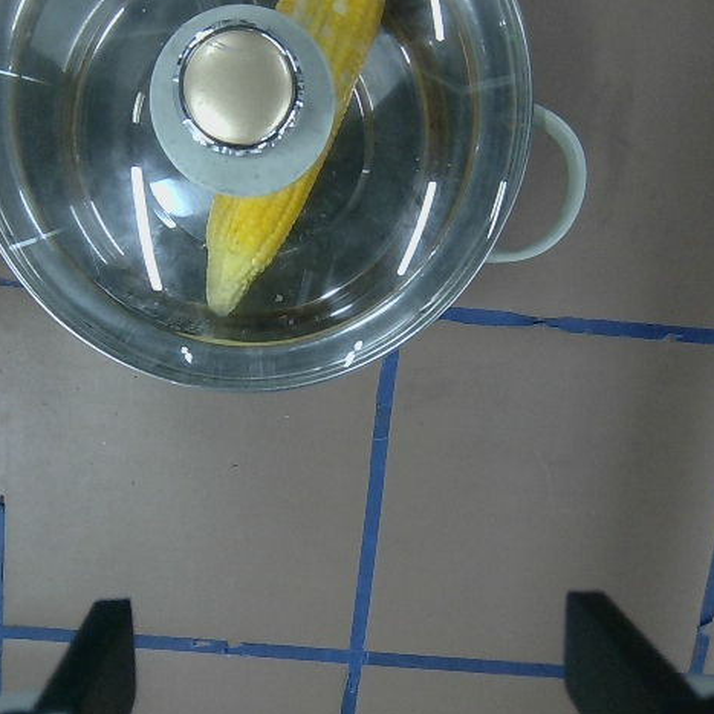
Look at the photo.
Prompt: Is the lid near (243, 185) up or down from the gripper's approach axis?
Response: up

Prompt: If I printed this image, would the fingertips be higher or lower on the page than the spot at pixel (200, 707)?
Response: higher

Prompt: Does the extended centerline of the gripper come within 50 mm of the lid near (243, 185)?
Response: no

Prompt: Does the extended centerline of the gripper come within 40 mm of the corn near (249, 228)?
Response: no

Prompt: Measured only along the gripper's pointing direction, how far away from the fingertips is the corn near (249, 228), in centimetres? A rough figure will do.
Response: 20 cm

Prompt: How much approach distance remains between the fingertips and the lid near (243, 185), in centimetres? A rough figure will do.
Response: 12 cm

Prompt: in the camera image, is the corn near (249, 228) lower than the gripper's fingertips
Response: no

